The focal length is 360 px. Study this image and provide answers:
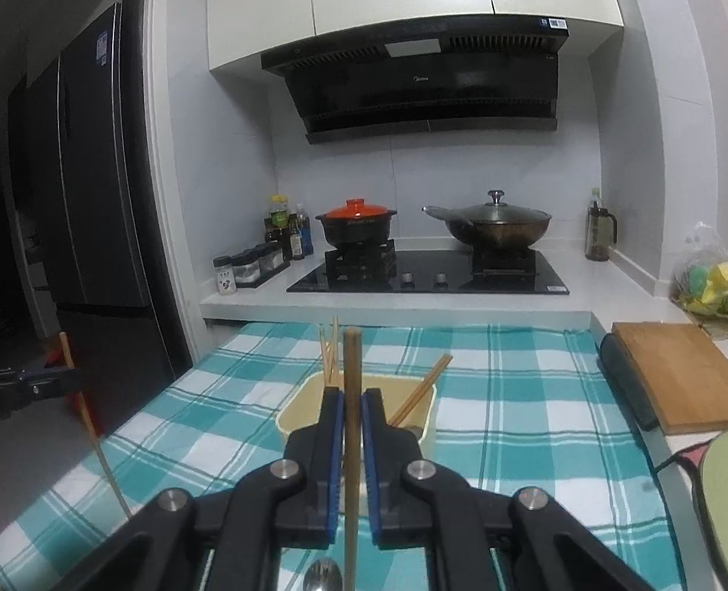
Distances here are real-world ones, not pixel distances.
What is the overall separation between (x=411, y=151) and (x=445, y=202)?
22.4cm

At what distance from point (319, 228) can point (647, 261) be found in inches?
46.32

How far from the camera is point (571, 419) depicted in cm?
46.8

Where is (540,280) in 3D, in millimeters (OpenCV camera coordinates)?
(468, -40, 880)

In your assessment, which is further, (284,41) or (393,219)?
(393,219)

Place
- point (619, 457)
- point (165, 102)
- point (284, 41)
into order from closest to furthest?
point (619, 457), point (165, 102), point (284, 41)

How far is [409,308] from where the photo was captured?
0.82 metres

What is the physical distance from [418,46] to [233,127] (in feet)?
2.19

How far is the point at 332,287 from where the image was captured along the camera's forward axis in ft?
3.27

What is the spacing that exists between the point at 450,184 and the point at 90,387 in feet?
6.05

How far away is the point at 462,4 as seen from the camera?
69.7cm

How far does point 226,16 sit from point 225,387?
111.7 centimetres

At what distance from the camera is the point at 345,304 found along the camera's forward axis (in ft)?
2.85

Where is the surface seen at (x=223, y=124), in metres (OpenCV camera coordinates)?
(-0.461, -0.571, 1.047)

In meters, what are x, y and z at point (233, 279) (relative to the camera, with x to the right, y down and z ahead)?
(-0.387, -0.048, 1.032)

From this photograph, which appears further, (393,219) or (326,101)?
(393,219)

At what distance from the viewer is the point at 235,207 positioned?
3.755ft

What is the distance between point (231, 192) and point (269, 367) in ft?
2.22

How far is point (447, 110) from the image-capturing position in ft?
3.48

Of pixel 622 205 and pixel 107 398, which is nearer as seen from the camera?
pixel 622 205

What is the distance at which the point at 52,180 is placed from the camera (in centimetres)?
98.7

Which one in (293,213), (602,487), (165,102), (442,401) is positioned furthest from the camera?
(293,213)

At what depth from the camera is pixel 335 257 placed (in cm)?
110.1
